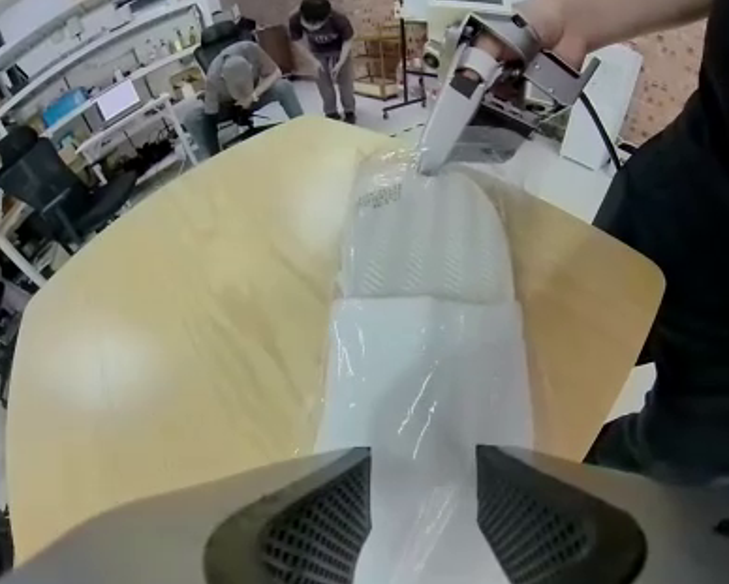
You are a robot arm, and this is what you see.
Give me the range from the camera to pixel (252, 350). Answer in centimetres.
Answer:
Somewhere near 19.2 cm.
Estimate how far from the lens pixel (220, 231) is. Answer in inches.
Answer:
Approximately 11.6 in.
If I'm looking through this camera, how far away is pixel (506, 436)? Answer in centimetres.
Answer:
It's 10.9 cm away.
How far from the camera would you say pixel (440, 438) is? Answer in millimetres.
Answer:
Approximately 114 mm.
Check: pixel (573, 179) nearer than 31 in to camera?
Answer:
No.
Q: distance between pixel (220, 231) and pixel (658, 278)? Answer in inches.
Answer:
16.3 in
